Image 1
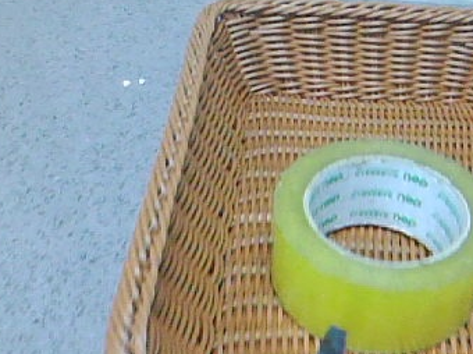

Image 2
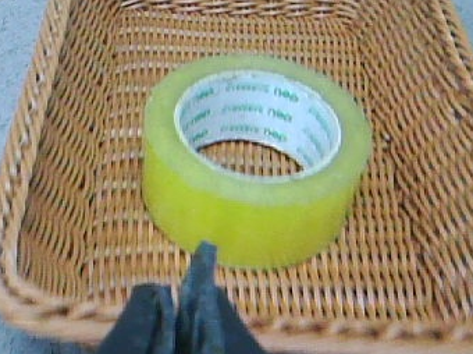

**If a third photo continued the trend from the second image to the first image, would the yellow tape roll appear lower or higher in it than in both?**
lower

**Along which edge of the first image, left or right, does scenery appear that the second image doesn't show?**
left

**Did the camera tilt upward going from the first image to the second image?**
no

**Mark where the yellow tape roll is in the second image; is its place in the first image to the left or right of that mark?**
right

